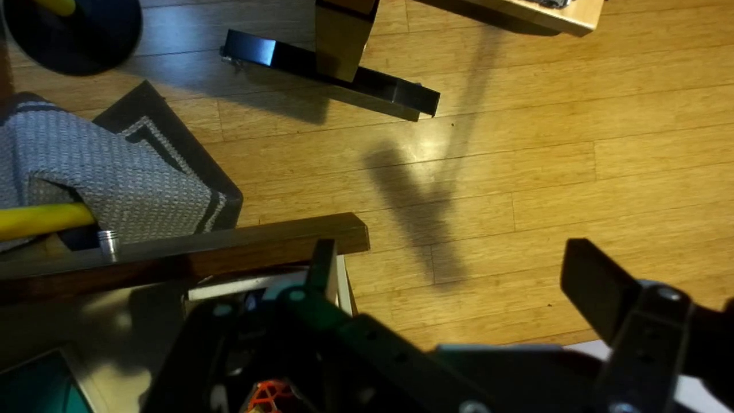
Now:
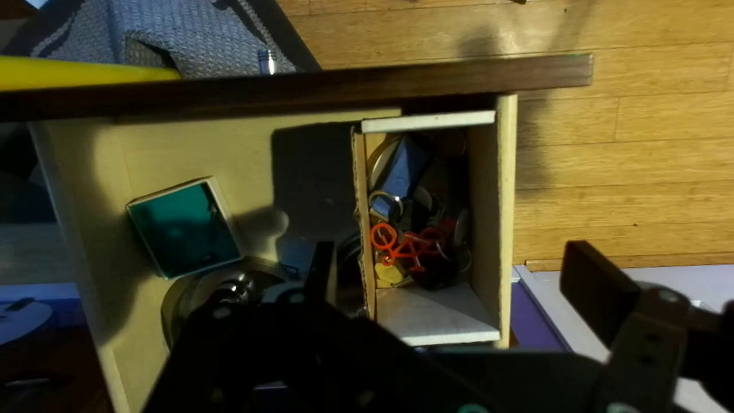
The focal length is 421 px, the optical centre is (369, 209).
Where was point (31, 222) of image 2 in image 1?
out of view
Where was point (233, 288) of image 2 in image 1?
out of view
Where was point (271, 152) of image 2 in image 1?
[129, 309]
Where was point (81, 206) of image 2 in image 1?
out of view
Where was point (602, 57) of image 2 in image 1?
[489, 160]
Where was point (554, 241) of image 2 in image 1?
[480, 329]
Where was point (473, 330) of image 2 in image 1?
out of view
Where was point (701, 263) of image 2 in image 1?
hidden
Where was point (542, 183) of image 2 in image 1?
[459, 275]
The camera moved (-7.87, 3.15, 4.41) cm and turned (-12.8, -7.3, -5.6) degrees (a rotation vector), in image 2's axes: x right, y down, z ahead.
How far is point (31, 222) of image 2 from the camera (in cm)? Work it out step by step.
Same point in image 1: out of view, so can't triangulate
Estimated depth: about 148.2 cm
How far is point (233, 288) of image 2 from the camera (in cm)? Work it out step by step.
Same point in image 1: out of view, so can't triangulate
Estimated depth: about 36.0 cm
